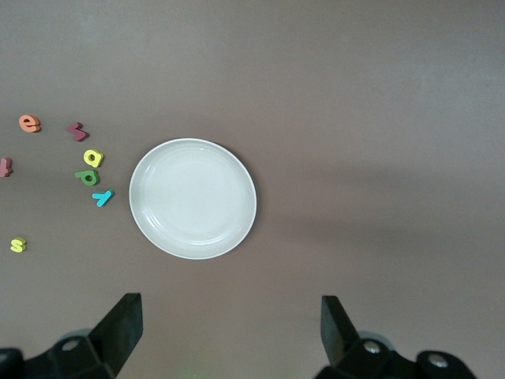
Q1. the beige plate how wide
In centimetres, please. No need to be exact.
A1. Close to 20 centimeters.

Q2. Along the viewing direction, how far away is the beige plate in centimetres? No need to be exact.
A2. Close to 49 centimeters.

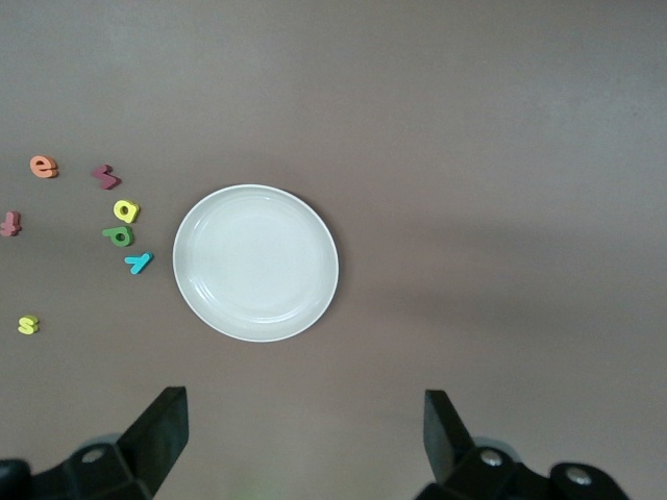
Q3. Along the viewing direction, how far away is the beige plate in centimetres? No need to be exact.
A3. Close to 50 centimeters.

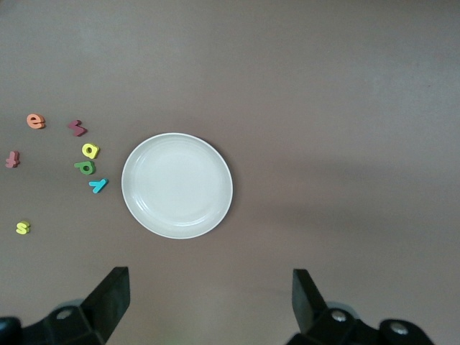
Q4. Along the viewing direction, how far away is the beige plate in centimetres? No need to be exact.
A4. Close to 52 centimeters.

